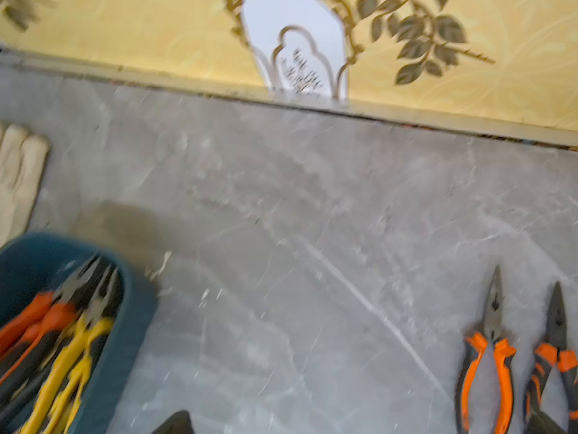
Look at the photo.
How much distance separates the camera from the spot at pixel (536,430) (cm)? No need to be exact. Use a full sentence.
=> Looking through the camera, the spot at pixel (536,430) is about 7 centimetres away.
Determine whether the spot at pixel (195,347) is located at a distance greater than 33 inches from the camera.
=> no
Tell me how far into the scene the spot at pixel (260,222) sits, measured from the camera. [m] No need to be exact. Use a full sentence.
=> The spot at pixel (260,222) has a depth from the camera of 0.43 metres.
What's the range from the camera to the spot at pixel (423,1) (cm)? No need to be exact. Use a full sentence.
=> Measured from the camera, the spot at pixel (423,1) is 33 centimetres away.
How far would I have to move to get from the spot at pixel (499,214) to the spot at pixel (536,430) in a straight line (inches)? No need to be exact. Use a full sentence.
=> Measured in 3D, the distance from the spot at pixel (499,214) to the spot at pixel (536,430) is 14 inches.
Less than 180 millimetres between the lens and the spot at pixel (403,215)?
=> no
